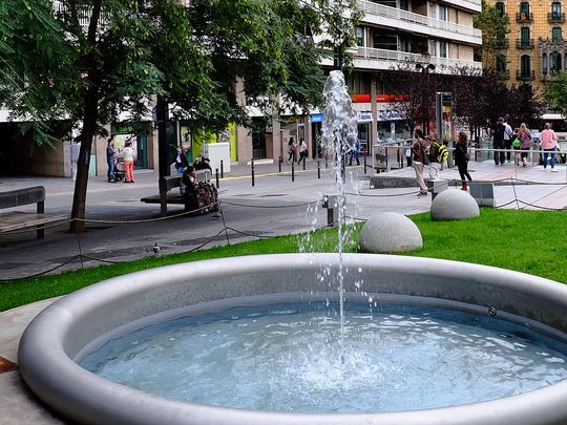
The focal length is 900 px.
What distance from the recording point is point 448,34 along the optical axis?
65754 millimetres

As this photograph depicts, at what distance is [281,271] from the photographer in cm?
1097

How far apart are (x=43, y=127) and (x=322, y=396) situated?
8.86 m

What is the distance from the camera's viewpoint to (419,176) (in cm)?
2192

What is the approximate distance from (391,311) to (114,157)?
2547 centimetres

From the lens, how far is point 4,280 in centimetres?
1239

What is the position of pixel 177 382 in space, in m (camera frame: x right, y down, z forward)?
(-0.90, 1.47, 7.91)

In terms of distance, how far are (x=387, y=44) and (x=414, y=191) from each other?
3706 cm

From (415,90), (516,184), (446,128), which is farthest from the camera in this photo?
(446,128)

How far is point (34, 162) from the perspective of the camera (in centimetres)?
3871

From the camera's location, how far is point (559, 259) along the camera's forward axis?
11.9m

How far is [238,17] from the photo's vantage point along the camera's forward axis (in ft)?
52.8

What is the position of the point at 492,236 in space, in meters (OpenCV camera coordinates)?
(3.25, 0.38, 13.77)

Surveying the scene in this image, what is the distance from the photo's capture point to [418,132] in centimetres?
2267

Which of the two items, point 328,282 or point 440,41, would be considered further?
point 440,41

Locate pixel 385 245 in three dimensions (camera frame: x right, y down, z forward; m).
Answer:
(1.48, 0.47, 12.96)

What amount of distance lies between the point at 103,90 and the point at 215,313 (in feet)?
26.3

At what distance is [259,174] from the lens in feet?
121

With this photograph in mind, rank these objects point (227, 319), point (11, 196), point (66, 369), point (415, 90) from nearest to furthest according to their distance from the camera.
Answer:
point (66, 369) → point (227, 319) → point (11, 196) → point (415, 90)

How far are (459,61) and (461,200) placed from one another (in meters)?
55.5

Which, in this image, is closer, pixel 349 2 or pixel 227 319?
pixel 227 319

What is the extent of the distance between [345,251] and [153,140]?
94.6 feet

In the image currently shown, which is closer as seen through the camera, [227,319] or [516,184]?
[227,319]
